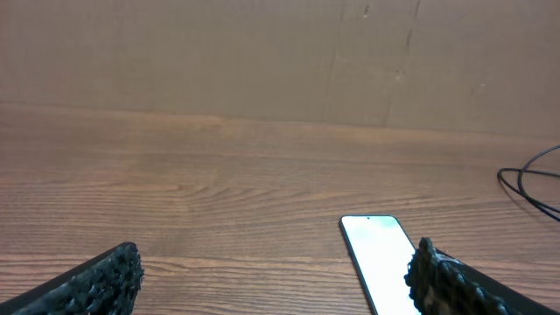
**How far must I push the gripper forward so the fingertips line up with the phone? Use a full sentence.**
Looking down the gripper's axis, the fingertips are behind the phone by 176 millimetres.

**Test item: indicate whether the phone is located left or right of the gripper. Use a full sentence.**
With respect to the fingers, the phone is located on the right.

